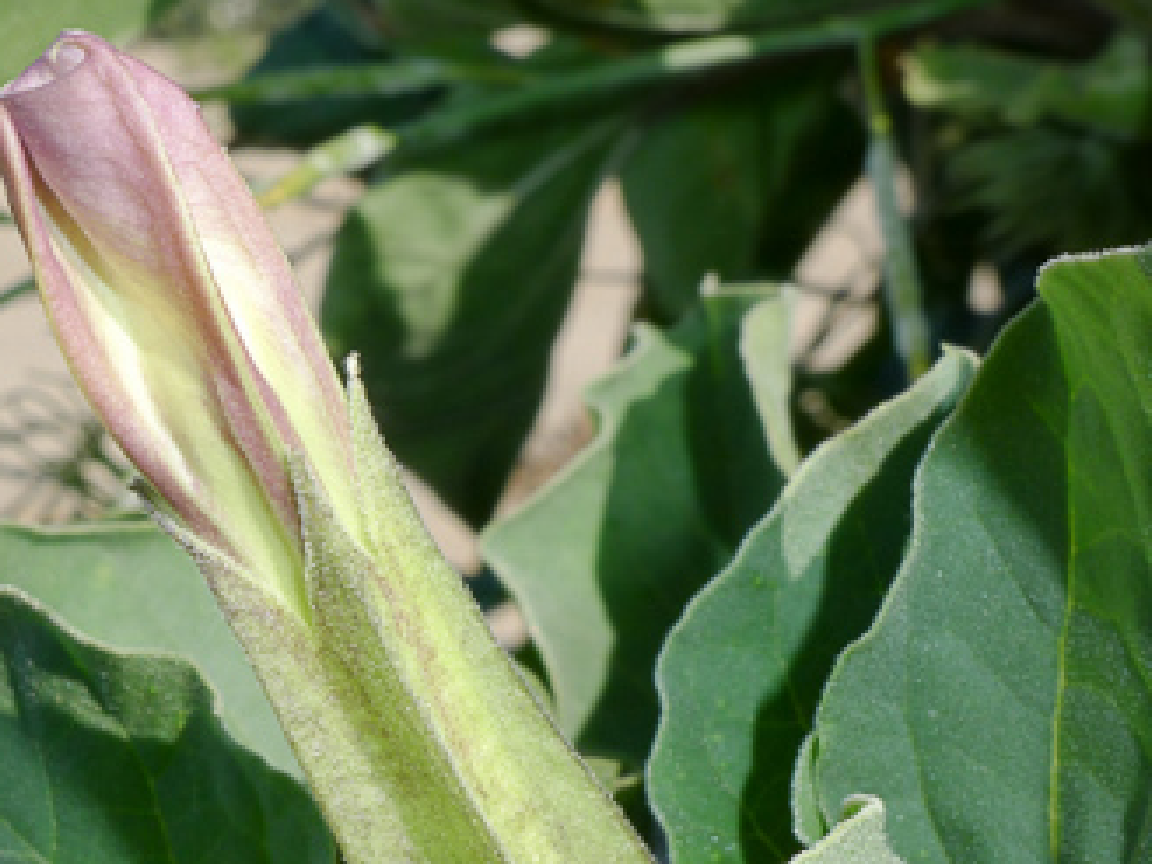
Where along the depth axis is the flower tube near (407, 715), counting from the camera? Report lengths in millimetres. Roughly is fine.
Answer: Maybe 226 millimetres.
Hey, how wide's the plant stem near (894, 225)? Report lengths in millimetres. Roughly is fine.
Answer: Around 4 millimetres, I'd say.
